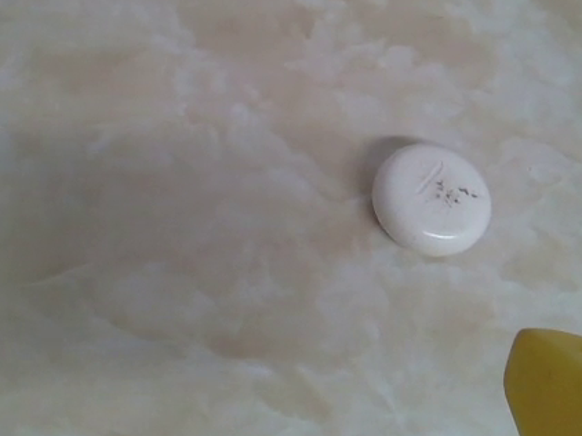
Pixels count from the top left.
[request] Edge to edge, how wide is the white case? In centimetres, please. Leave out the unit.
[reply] 4.9
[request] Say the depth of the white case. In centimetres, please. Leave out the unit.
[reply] 22.2
